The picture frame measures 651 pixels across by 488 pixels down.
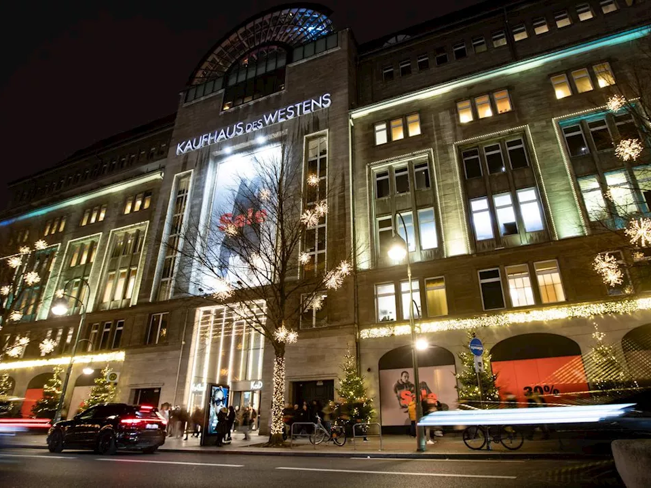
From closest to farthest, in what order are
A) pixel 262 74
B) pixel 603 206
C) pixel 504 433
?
pixel 504 433
pixel 603 206
pixel 262 74

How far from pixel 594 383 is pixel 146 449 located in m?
18.8

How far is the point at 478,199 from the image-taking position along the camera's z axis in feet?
74.7

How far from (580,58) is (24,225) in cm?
5539

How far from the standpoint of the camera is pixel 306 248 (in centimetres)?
2595

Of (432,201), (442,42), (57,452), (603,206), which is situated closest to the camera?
(57,452)

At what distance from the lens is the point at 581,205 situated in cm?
1956

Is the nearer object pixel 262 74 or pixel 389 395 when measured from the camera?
pixel 389 395

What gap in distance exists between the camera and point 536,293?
1910cm

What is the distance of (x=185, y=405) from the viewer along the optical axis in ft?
84.3

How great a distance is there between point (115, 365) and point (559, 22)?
41620 mm

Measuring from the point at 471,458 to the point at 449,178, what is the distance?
17325 mm

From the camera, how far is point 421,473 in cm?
785

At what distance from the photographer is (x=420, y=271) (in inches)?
870

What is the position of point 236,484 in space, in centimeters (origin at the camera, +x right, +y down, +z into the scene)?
(-163, 448, 714)

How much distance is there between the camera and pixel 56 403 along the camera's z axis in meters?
28.9

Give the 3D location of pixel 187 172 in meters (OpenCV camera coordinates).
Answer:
(-11.97, -6.25, 33.91)

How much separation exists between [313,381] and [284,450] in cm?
806

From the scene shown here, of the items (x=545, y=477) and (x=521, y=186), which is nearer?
(x=545, y=477)

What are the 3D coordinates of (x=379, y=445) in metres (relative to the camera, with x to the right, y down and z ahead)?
(2.23, 8.10, 14.95)

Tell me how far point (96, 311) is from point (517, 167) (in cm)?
3461

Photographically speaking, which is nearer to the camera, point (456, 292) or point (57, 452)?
point (57, 452)

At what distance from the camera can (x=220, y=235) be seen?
29877mm
